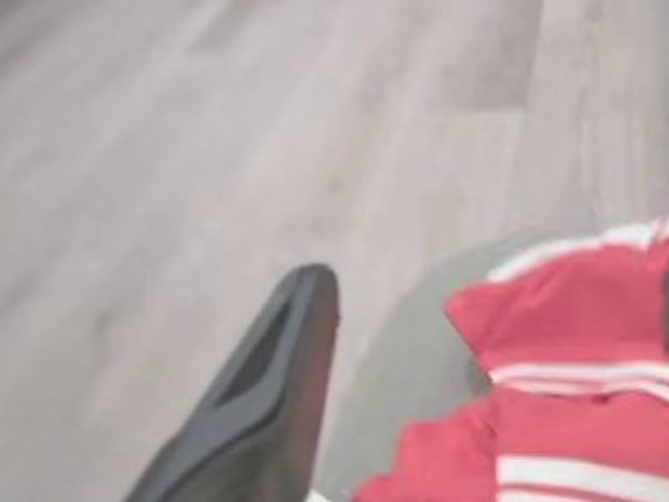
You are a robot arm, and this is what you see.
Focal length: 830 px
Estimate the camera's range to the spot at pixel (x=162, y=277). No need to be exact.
116 cm
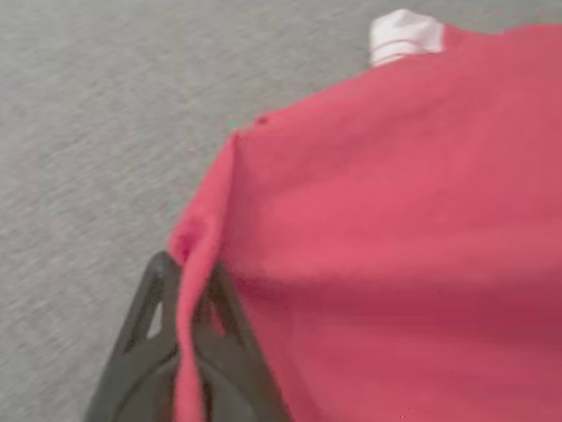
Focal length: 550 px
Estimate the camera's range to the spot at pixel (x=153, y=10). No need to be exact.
20 cm
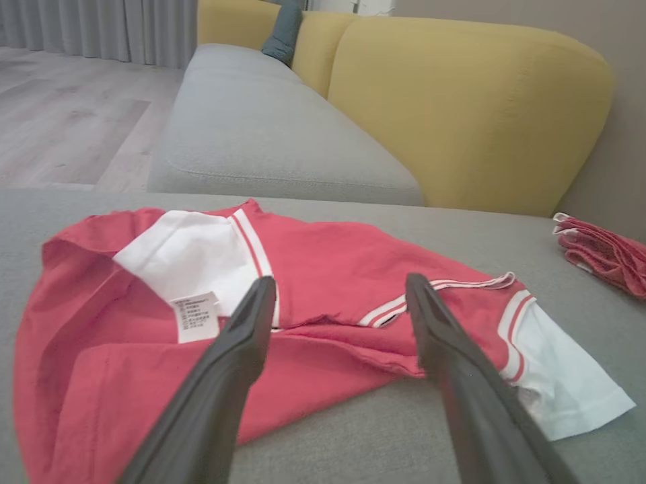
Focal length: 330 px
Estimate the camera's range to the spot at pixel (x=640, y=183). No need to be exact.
63 cm
